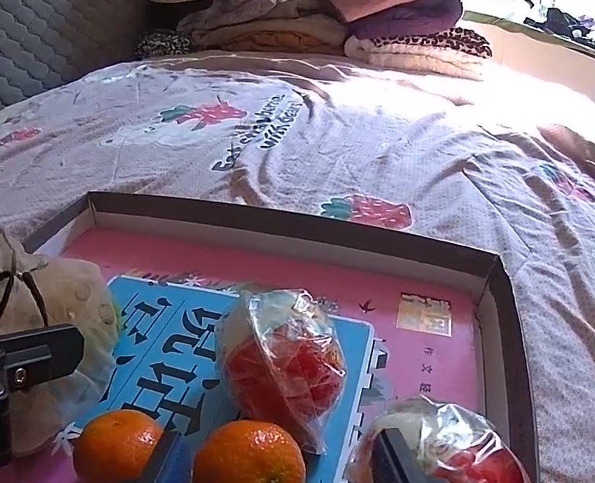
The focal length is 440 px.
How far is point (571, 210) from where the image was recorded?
0.378 metres

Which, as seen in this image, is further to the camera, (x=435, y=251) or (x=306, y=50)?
(x=306, y=50)

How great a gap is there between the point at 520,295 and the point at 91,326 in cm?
25.7

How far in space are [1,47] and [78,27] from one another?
26.1 cm

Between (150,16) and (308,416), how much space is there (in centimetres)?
137.1

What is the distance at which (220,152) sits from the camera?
1.423 feet

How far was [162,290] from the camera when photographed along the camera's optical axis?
0.254 m

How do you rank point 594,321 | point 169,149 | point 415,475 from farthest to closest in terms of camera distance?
point 169,149
point 594,321
point 415,475

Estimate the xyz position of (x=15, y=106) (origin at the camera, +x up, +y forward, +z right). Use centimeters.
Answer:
(28.7, 68.1, -52.5)

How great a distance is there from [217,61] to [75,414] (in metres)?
0.790

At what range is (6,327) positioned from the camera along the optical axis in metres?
0.126

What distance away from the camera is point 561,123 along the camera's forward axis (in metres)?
0.563

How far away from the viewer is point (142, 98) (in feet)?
2.014

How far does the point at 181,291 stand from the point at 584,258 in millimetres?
314

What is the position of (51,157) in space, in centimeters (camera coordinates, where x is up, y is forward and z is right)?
(10.8, 43.6, -27.6)

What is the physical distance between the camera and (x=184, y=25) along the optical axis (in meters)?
1.151

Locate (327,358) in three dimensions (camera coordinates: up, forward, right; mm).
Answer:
(-43, 156, 11)

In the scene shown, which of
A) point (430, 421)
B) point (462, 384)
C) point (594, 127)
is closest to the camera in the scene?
point (430, 421)

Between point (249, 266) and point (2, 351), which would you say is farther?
point (249, 266)

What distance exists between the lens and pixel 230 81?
0.691 m

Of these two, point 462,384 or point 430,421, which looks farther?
point 462,384

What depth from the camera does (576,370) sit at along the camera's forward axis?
21.2 cm

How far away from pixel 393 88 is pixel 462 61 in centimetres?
49.0
